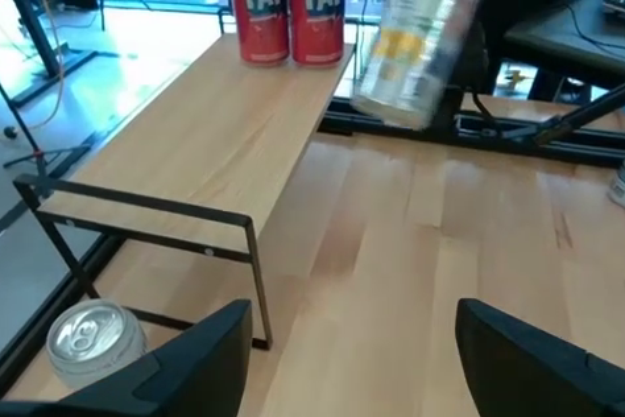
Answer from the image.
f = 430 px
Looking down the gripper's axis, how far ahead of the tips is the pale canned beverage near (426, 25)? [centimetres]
20.1
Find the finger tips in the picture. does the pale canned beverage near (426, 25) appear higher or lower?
higher
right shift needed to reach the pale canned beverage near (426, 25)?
yes
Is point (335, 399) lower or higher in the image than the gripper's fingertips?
lower
